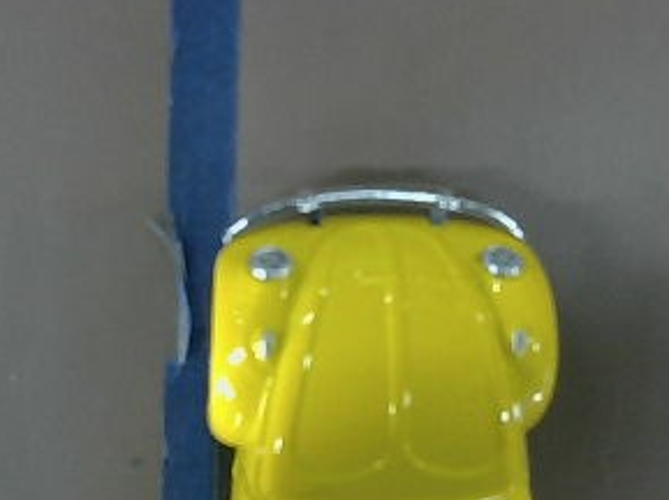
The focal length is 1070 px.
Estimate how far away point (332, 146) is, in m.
0.157
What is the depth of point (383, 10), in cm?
15.4
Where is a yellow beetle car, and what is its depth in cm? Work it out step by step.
Position in the image: (385, 318)
Edges: (232, 479), (528, 479)
Apparent size = 528 − 232 = 296 px
True size ≈ 3.7 cm
Distance = focal length × true size / apparent size = 1070 × 3.7 / 296 = 13.4 cm
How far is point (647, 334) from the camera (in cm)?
16.5
